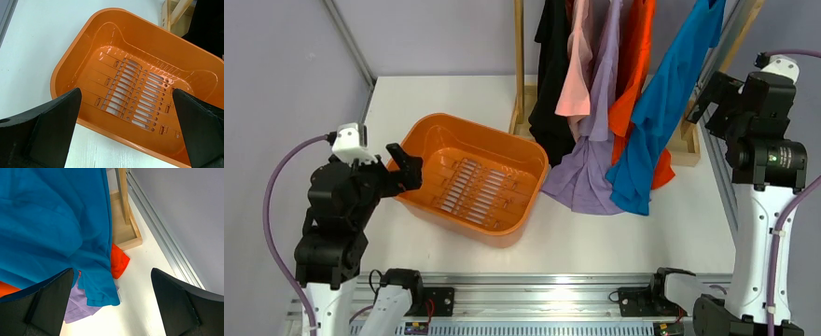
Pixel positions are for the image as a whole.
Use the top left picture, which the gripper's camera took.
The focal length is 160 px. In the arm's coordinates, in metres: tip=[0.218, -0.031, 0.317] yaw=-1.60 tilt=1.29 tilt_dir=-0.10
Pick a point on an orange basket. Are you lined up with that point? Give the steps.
Orange basket: at (101, 26)
Going straight down, the gripper lands at: (100, 124)
Gap right in the image: about -0.025 m
Gap up in the image: about 0.225 m
Image right, in the arm's axes = (cos(yaw), sin(yaw)) = (cos(-1.60), sin(-1.60)) = (-0.029, -1.000)
Image up, in the arm's axes = (-sin(yaw), cos(yaw)) = (1.000, -0.029)
Move = gap right * image right + gap up * image up = -0.025 * (-0.029, -1.000) + 0.225 * (1.000, -0.029) = (0.226, 0.018) m
New position = tip + move = (0.218, -0.031) + (0.226, 0.018) = (0.444, -0.013) m
Length of the move = sqrt(0.226^2 + 0.018^2) = 0.227 m
Lined up (within 0.02 m)? 0.227 >= 0.02, so no
